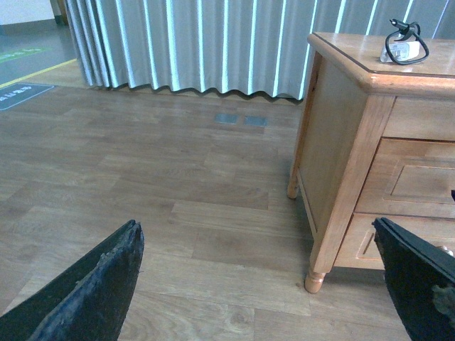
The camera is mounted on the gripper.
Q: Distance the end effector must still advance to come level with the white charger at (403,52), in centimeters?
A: ~36.0 cm
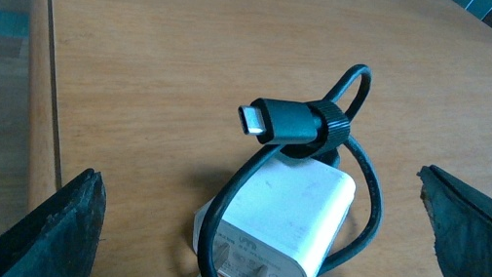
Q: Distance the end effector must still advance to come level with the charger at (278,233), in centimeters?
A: ~0.5 cm
